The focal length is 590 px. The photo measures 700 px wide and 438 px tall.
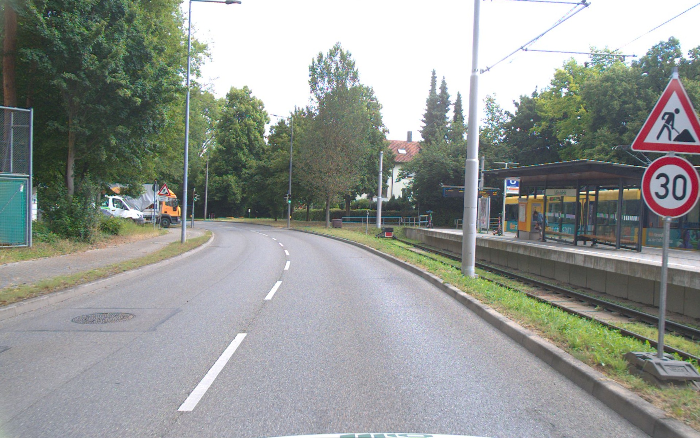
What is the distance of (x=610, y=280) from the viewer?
56.0ft

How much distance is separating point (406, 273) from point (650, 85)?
36.0 meters

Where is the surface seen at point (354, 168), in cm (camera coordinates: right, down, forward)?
(-11, -386, 5050)

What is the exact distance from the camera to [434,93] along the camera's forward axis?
66.2 metres

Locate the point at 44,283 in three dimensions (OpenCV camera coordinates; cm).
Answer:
(-575, 119, 1088)

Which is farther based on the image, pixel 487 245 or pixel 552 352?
pixel 487 245

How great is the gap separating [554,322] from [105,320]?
20.3 feet

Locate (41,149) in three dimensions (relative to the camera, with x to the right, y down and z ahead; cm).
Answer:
(-1130, -227, 2116)

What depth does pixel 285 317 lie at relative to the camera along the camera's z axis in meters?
8.92

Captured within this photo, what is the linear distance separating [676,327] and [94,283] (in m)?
11.6

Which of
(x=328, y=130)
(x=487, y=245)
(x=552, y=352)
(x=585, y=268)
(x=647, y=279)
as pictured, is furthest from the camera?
(x=328, y=130)

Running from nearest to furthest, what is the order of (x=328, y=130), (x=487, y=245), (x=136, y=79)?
(x=136, y=79) → (x=487, y=245) → (x=328, y=130)

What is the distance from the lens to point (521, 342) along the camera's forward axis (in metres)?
7.30

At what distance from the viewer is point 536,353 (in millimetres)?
6699

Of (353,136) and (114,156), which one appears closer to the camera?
(114,156)

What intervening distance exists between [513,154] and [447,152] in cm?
795

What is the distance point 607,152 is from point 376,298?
36079 mm

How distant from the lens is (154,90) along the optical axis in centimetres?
1988

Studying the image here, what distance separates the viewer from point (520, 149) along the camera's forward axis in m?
61.6

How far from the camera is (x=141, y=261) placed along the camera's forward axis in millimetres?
16338

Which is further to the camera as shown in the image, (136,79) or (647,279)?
(136,79)

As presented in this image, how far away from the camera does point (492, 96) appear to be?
2488 inches

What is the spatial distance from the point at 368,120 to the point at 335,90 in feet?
12.9
